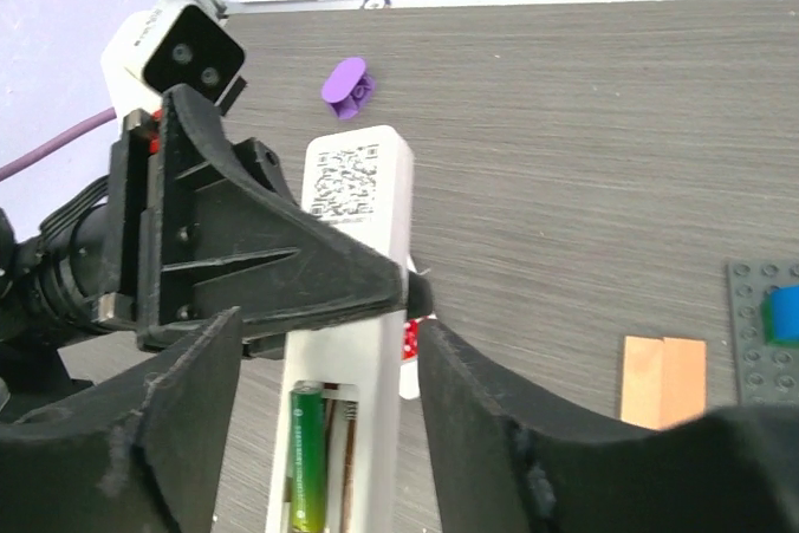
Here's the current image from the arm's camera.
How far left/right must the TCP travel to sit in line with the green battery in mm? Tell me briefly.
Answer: 6 mm to the left, roughly.
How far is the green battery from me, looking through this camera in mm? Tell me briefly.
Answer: It's about 150 mm away.
